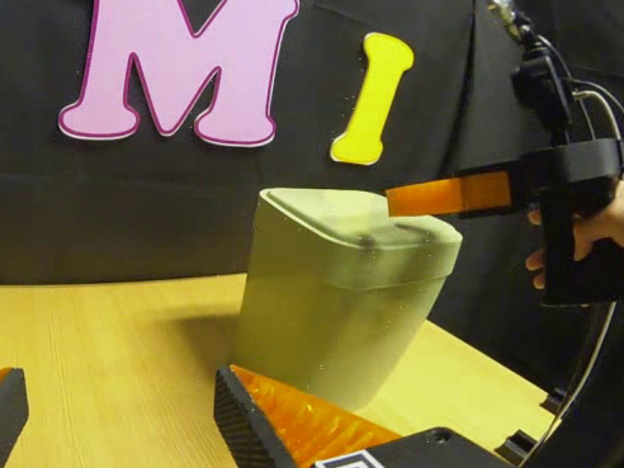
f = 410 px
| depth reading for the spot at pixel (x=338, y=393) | 46.4 centimetres |
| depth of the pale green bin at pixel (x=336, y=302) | 39.1 centimetres |
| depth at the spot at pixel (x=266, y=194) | 50.5 centimetres |
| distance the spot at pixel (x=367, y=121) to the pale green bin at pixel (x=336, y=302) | 53.9 centimetres |
